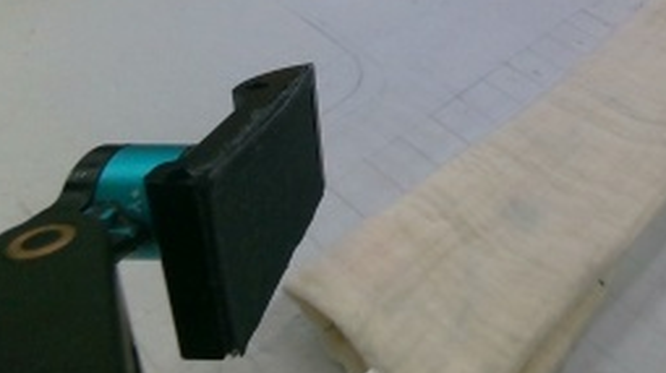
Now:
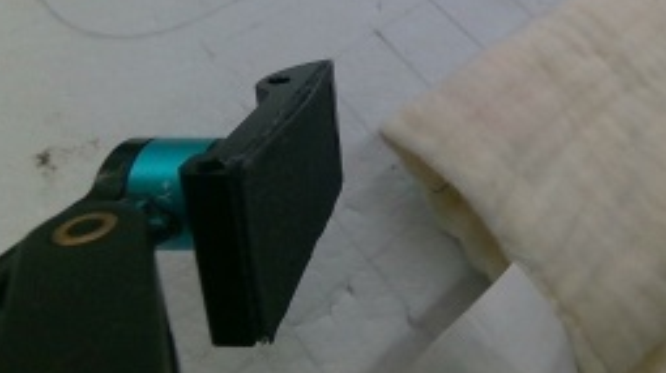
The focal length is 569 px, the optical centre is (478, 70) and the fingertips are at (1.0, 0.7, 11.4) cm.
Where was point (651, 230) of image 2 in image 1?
[476, 340]
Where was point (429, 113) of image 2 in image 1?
[317, 271]
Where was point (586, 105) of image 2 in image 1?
[433, 255]
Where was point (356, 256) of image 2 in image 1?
out of view
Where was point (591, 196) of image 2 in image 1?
[434, 319]
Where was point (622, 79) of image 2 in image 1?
[461, 234]
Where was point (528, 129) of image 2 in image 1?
[387, 275]
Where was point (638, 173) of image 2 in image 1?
[469, 300]
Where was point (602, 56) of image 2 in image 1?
[445, 218]
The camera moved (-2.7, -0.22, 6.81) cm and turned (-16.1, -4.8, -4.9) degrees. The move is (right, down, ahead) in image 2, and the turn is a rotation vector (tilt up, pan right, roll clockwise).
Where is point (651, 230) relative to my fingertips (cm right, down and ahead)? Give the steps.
In image 1: (476, 340)
Lens distortion: small
With the camera's turn undone = (476, 340) rotated by (16.1, 4.8, 4.9) degrees = (507, 164)
Parallax in x = 507 - 651 = -144 px
Pixels from centre = 507 - 478 = 29 px
Depth = (focal length · move right - pixels from centre · move ahead) / parallax = (569 · (-2.7) - 29 · 6.81) / (-144) = (-1536.3 - 197.49) / (-144) = -1733.79 / (-144) = 12.0 cm
Right of the camera = (x - centre x) · depth / focal length = (651 - 478) · 12.0 / 569 = 3.6 cm
Down from the camera = (y - centre y) · depth / focal length = (230 - 70) · 12.0 / 569 = 3.4 cm
Offset = (right, down, depth) - fingertips = (3.6, 3.4, 12.0) - (1.0, 0.7, 11.4) = (2.6, 2.7, 0.6) cm
Is that point where the fingertips would close? no
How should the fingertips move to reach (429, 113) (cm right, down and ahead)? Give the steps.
In image 1: (317, 271)
Lens distortion: small
With the camera's turn undone = (317, 271) rotated by (16.1, 4.8, 4.9) degrees = (366, 90)
Parallax in x = 366 - 429 = -63 px
Pixels from centre = 366 - 478 = -112 px
Depth = (focal length · move right - pixels from centre · move ahead) / parallax = (569 · (-2.7) - (-112) · 6.81) / (-63) = (-1536.3 - (-762.72)) / (-63) = -773.58 / (-63) = 12.3 cm
Right of the camera = (x - centre x) · depth / focal length = (429 - 478) · 12.3 / 569 = -1.1 cm
Down from the camera = (y - centre y) · depth / focal length = (113 - 70) · 12.3 / 569 = 0.9 cm
Offset = (right, down, depth) - fingertips = (-1.1, 0.9, 12.3) - (1.0, 0.7, 11.4) = (-2.1, 0.2, 0.9) cm
Is that point where the fingertips would close? maybe
